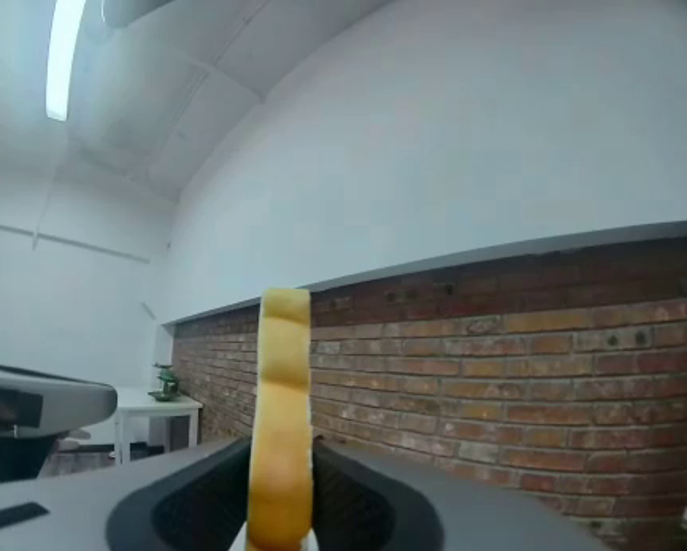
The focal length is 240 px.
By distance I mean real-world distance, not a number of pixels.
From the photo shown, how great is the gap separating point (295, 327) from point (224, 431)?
1.549m

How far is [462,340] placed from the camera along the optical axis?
67.6 cm

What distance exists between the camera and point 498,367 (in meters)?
0.595

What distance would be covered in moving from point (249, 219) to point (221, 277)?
0.385 meters

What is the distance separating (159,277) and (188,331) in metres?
0.863

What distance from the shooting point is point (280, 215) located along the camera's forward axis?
1.115m

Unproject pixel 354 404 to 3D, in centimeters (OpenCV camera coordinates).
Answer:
(5.5, 45.2, 78.7)

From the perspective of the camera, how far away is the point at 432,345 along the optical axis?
2.359ft

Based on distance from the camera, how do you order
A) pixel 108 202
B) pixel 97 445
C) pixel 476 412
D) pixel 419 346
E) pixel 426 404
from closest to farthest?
pixel 476 412, pixel 426 404, pixel 419 346, pixel 97 445, pixel 108 202

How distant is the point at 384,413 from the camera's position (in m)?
0.718

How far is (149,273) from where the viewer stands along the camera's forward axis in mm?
2074

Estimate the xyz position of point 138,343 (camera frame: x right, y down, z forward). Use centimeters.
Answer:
(-204.0, 61.4, 179.2)

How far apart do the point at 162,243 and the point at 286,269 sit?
2.224 m

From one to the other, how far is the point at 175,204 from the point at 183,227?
71.5cm

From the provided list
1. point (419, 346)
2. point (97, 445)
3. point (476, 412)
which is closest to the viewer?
point (476, 412)

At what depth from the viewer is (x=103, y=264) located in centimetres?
167.7

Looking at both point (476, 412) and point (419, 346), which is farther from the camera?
point (419, 346)

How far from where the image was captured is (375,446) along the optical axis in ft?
2.257

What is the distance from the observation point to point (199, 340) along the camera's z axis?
163.1 cm

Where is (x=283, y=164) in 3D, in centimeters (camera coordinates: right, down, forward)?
(-29.0, -58.9, 121.5)

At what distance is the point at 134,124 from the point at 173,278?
5.056ft

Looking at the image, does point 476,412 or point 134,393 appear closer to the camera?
point 476,412
